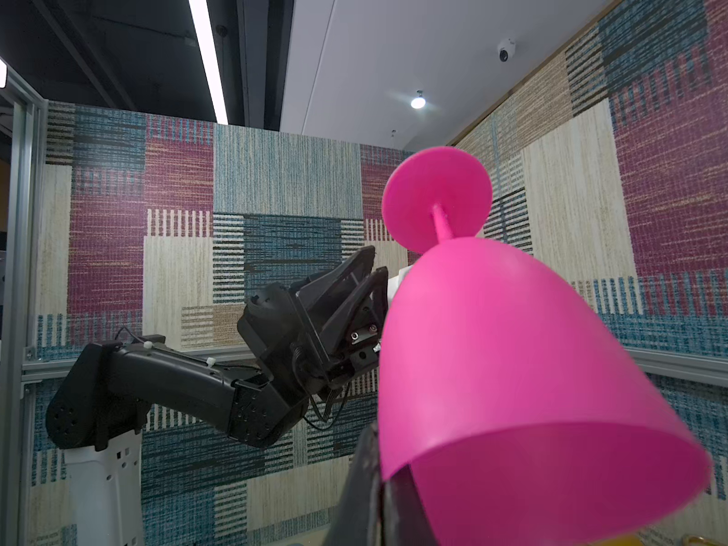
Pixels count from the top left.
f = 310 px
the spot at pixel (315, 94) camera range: 246.5 centimeters.
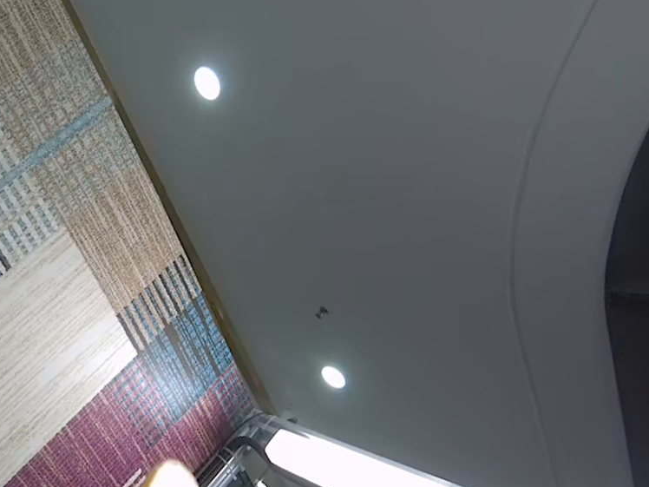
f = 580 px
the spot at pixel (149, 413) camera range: 78.1 centimeters.
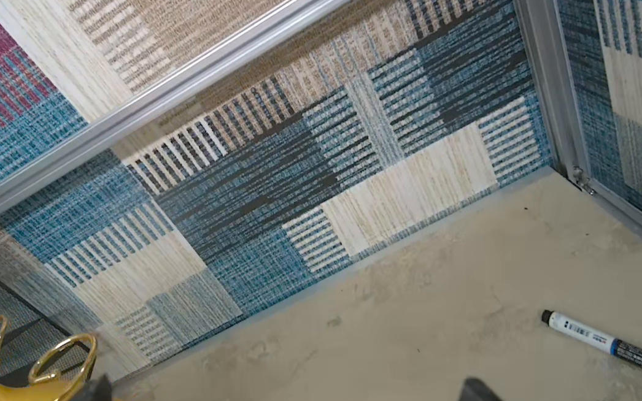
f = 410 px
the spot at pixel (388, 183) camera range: 65.0 centimeters.
